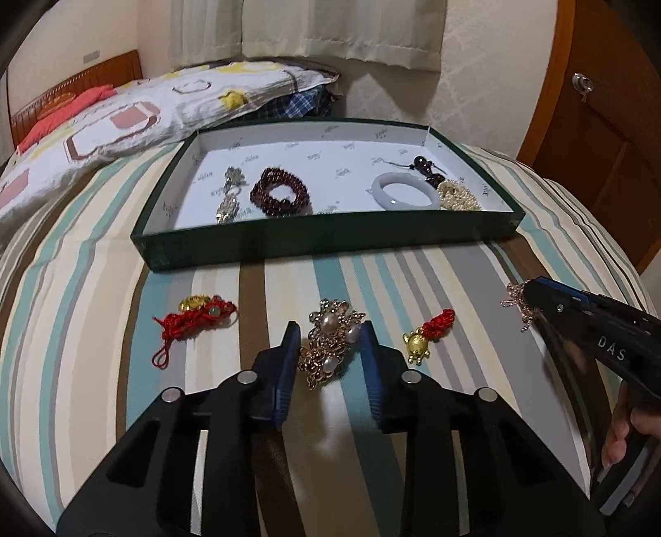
[request] I'd like the distance from the camera to the spot at (x=200, y=144).
A) 6 cm B) 13 cm C) 57 cm D) 27 cm
[reply] D
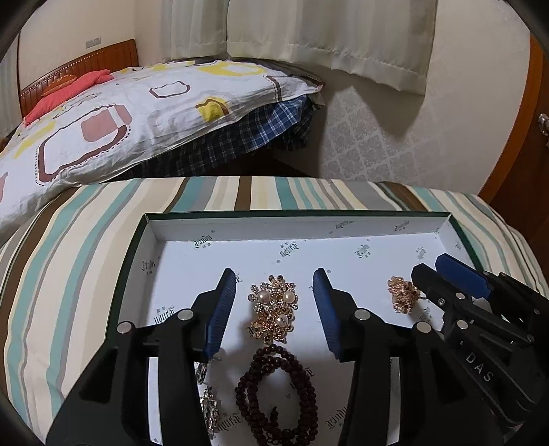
[request] I'd like the distance from the camera to the spot at (x=309, y=218).
A) 32 cm B) 57 cm C) 10 cm D) 18 cm
[reply] D
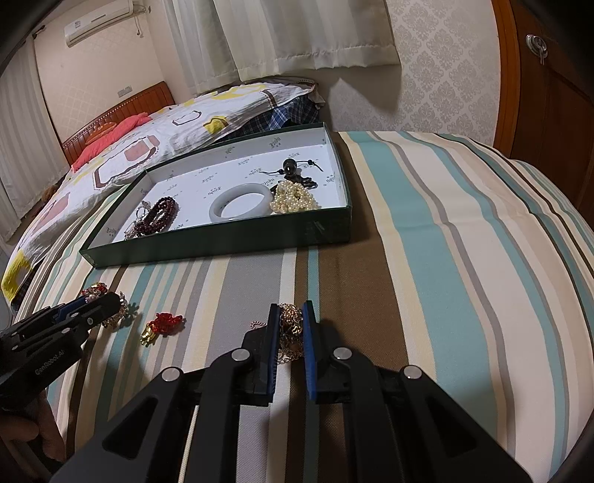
[request] I'd like the distance from the camera to the spot at (x=372, y=321).
A) 13 cm B) 26 cm
[reply] A
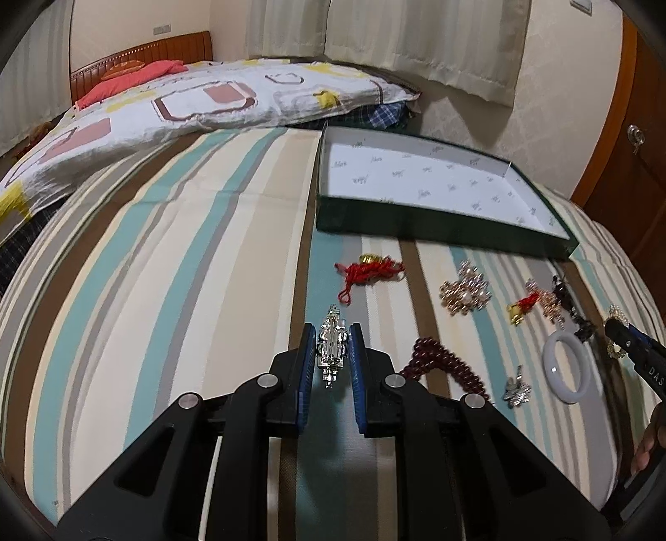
[request] I'd like the distance from the camera to the spot at (x=460, y=156).
A) 73 cm B) 9 cm C) 17 cm D) 36 cm
[reply] D
